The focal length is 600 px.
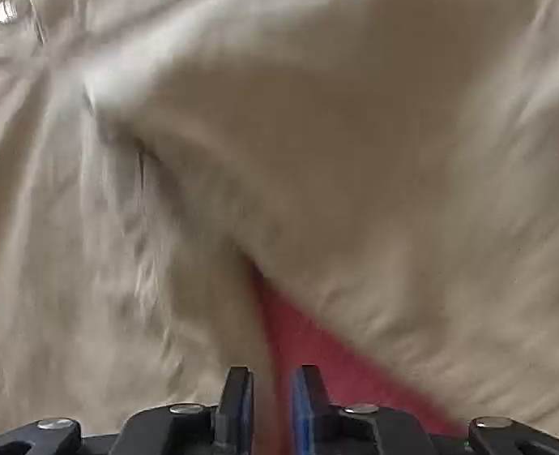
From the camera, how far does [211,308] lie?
22.6 centimetres

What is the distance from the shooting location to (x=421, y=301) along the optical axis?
19.4 cm

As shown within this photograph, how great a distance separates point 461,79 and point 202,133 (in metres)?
0.107

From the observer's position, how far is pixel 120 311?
25.3 cm

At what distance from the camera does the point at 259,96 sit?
245 millimetres

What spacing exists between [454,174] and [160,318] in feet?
0.415

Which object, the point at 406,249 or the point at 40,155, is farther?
the point at 40,155

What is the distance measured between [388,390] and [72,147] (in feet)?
0.741

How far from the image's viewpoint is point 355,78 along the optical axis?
24.0 cm

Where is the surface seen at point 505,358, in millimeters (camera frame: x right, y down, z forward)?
(68, 39, 172)

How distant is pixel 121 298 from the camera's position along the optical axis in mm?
255

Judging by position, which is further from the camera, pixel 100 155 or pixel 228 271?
pixel 100 155

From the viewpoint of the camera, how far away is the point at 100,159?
30.5 cm

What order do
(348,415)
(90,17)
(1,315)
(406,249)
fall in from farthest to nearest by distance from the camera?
(90,17)
(1,315)
(406,249)
(348,415)

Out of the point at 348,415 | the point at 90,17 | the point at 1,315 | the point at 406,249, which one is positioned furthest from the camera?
the point at 90,17

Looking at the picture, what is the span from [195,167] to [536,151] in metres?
0.131

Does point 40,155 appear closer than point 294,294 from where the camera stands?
No

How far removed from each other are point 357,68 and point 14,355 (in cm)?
20.9

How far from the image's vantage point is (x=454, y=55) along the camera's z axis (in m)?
0.234

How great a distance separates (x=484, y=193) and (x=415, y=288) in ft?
0.138

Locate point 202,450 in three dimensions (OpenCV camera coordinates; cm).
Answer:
(-1.2, 3.5, 8.9)

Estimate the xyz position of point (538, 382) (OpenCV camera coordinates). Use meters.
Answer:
(0.076, 0.045, 0.162)

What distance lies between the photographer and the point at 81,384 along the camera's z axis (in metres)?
0.245
